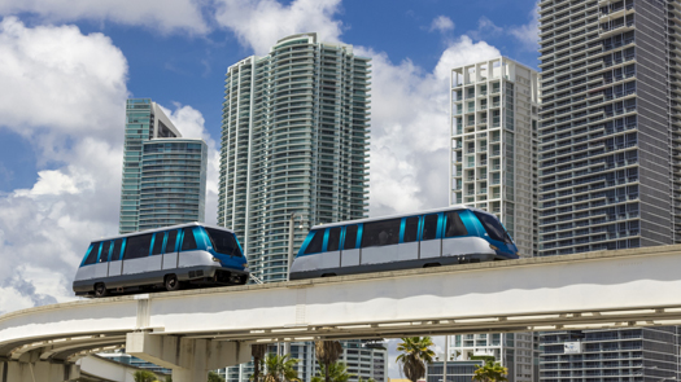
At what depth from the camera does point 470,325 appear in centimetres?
3042

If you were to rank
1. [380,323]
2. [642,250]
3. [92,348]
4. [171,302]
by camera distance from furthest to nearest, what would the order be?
[92,348], [171,302], [380,323], [642,250]

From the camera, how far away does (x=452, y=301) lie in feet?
89.4

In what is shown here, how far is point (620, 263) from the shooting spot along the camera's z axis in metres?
24.4

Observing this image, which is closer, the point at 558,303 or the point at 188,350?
the point at 558,303

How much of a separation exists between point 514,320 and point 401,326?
14.8ft

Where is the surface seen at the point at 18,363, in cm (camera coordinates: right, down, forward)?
(-2110, 1132, 5573)

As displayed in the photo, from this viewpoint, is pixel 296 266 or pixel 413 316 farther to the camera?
pixel 296 266

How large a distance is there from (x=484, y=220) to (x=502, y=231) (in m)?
1.15

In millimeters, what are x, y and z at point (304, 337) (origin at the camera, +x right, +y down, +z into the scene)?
(-1502, 6059, 35510)

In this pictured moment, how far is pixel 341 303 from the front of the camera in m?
29.7

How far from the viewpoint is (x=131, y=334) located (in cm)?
3480

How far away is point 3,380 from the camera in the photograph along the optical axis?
179ft

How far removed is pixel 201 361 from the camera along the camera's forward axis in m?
36.8

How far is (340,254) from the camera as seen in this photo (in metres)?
32.9

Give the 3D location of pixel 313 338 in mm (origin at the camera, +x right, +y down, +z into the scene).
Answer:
(-1163, 6306, 36640)

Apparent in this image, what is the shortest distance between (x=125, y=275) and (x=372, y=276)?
47.3 ft

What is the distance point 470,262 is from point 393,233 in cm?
337

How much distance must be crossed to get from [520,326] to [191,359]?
46.6 ft

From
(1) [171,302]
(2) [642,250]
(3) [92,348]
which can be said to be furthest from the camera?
(3) [92,348]

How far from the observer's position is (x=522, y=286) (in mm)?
26003

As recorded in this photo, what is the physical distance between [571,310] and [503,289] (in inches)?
87.1

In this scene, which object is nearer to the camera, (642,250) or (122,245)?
(642,250)
